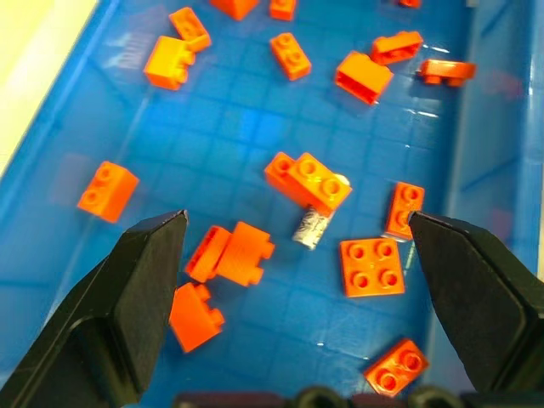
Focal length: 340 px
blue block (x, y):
Blue block not visible.
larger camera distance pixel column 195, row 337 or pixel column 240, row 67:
Pixel column 240, row 67.
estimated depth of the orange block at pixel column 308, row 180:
17 cm.
